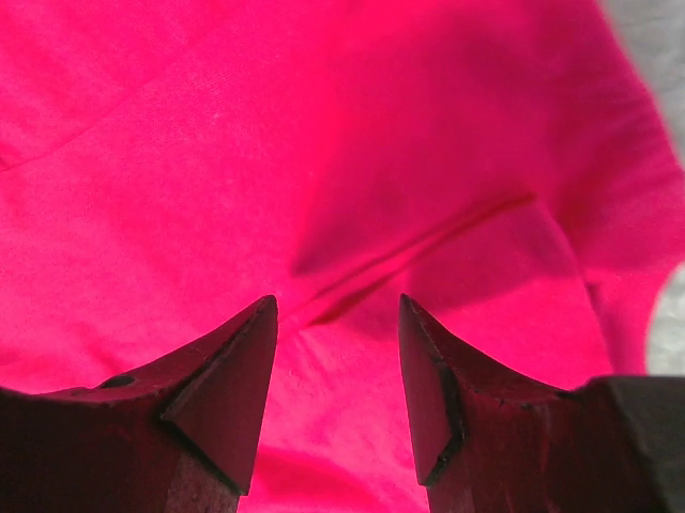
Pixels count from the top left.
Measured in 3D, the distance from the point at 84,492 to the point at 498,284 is 13.7 cm.
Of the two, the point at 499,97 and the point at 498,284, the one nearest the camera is the point at 499,97.
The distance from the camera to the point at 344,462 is 22.5 cm.
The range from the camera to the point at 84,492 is 5.0 cm.
